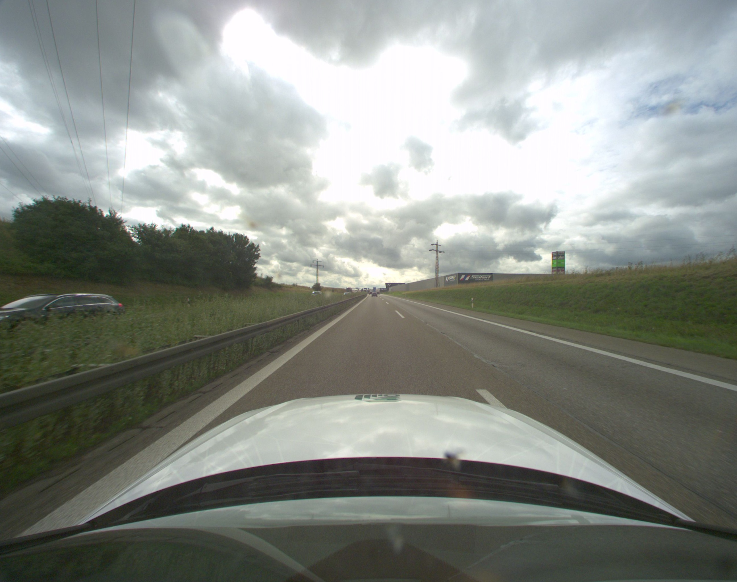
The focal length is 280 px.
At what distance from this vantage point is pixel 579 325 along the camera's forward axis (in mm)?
11454

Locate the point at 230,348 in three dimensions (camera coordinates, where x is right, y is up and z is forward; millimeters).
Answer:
(-2843, -1160, 5461)

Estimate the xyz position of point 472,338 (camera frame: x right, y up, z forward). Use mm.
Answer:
(3072, -1524, 8582)

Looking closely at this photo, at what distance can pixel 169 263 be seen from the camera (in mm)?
28943

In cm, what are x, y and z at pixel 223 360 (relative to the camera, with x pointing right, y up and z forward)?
(-289, -136, 531)

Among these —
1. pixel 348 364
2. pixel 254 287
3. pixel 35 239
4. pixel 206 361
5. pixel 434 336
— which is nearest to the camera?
pixel 206 361

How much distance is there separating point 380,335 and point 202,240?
32.5 m

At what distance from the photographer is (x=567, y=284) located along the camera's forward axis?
708 inches

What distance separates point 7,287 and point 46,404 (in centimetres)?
2294

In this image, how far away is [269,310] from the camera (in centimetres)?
933

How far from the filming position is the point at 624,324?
10.9 meters

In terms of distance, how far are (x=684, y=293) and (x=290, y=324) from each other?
14879 mm

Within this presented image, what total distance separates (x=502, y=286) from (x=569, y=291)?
1025 cm

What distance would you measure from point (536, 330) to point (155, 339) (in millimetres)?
11324

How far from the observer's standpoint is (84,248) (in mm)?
20886

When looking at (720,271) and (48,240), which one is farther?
(48,240)

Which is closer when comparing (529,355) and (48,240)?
(529,355)

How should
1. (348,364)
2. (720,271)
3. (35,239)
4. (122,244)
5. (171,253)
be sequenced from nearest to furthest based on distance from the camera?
1. (348,364)
2. (720,271)
3. (35,239)
4. (122,244)
5. (171,253)

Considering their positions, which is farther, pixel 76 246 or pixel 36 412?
pixel 76 246

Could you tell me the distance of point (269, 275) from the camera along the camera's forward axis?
5635 cm

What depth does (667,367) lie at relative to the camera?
5.27 m

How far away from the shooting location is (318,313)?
46.0 feet

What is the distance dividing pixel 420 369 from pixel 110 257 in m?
27.2
